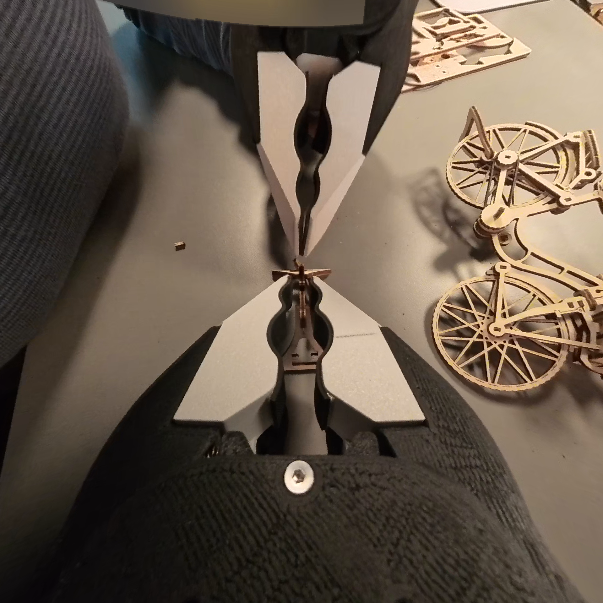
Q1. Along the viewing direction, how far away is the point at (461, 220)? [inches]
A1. 7.4 in.

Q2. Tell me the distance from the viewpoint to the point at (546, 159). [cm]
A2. 21.0 cm.

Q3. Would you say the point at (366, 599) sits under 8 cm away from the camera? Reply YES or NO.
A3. YES.

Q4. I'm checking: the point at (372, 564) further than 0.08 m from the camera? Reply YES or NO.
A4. NO.

